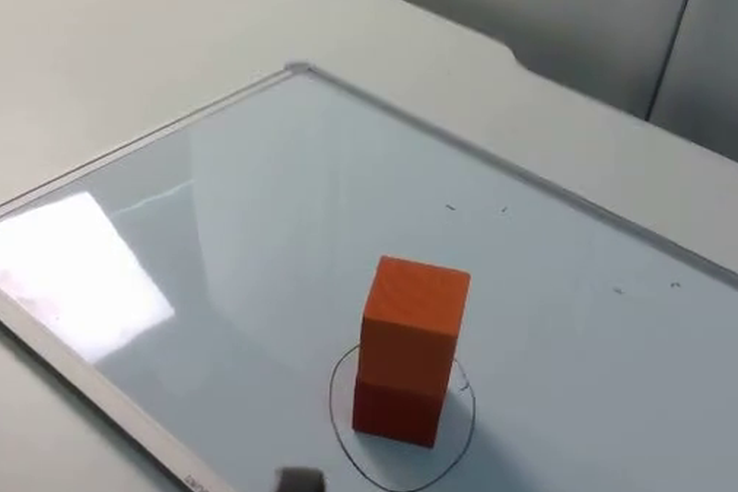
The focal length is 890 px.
How wide is the orange cube seen at <414, 320>, so I know how far to open the claw? No need to be exact. Approximately 5 cm
Along the viewing direction, how far away is the red cube seen at <397, 408>? No need to be exact. Approximately 49 cm
What's the camera's distance to the orange cube seen at <414, 320>? No need to be exact. Approximately 45 cm
